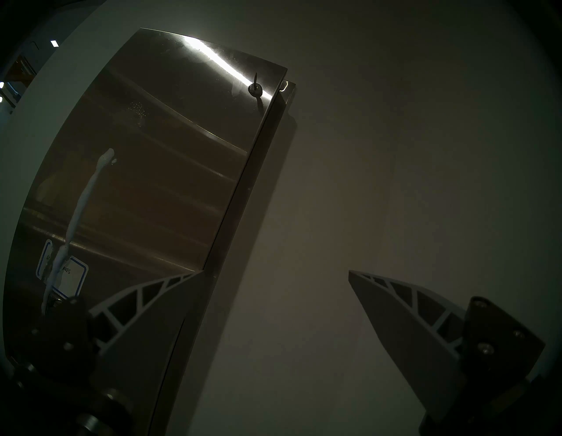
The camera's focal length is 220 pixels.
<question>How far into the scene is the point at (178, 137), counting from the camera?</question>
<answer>11.5 inches</answer>
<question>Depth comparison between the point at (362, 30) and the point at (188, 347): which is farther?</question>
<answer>The point at (362, 30)</answer>
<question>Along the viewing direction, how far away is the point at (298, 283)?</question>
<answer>13.3 inches</answer>
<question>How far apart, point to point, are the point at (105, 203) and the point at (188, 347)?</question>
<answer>9.0 inches</answer>
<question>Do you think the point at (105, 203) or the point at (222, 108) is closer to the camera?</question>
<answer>The point at (105, 203)</answer>
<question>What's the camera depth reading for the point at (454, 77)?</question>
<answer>17.2 inches</answer>
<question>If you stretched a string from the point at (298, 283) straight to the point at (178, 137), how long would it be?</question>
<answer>11.2 inches</answer>
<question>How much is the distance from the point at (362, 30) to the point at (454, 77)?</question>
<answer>10.6 inches</answer>
